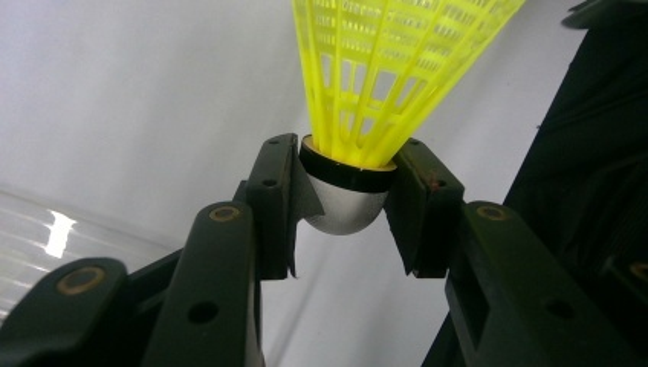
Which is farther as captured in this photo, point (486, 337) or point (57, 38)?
point (57, 38)

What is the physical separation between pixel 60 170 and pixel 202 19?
0.311ft

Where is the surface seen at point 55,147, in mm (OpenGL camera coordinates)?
(-114, 15, -139)

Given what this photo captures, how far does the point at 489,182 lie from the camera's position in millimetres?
205

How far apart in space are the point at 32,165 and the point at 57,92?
0.033 meters

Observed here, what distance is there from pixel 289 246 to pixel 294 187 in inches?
0.79

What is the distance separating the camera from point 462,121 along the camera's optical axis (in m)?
0.202

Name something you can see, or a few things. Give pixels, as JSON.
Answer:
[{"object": "mesh skirt", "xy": [382, 69]}]

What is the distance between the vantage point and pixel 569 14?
23.7 centimetres

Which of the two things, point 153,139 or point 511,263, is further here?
point 153,139

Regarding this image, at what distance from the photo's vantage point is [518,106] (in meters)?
0.217

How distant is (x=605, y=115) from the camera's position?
0.236m

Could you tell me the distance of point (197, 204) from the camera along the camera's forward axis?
15.3 centimetres

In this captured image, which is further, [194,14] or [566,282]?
[194,14]

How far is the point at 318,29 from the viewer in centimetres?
8.2

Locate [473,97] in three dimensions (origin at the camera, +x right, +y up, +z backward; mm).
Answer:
(93, 54, -206)

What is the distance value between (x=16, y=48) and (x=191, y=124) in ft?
0.248

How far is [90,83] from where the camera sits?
0.146 metres
